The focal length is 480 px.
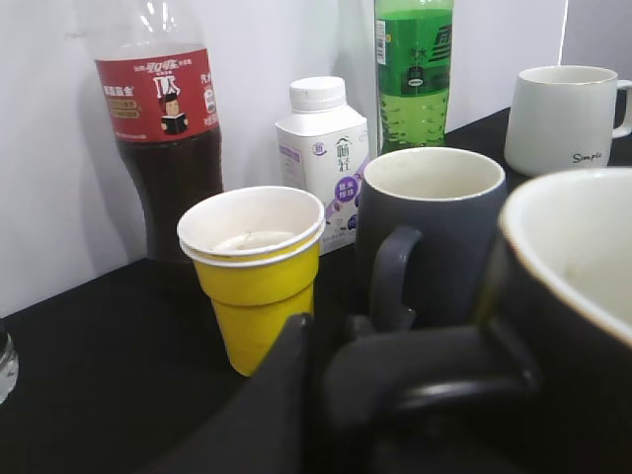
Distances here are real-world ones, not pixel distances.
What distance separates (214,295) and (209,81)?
0.129m

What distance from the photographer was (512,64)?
2.212 feet

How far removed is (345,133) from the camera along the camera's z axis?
0.335 meters

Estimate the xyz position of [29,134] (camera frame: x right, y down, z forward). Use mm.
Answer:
(-182, -54, 310)

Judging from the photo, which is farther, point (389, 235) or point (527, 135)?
point (527, 135)

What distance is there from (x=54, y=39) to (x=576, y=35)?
731 mm

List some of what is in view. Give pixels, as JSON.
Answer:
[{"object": "handle", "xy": [425, 379]}]

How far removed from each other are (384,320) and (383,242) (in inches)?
1.51

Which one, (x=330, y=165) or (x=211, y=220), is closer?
(x=211, y=220)

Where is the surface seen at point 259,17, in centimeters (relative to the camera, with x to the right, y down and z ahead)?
(-4.6, -16.3, 39.3)

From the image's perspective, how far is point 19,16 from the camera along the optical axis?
28.9 centimetres

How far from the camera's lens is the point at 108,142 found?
0.343 meters

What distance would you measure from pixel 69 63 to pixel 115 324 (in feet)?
0.554

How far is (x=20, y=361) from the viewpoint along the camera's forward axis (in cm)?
28.4

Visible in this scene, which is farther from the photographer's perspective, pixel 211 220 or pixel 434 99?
pixel 434 99

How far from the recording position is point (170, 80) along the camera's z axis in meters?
0.262

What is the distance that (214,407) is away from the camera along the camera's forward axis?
0.241 meters

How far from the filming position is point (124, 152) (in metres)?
0.284
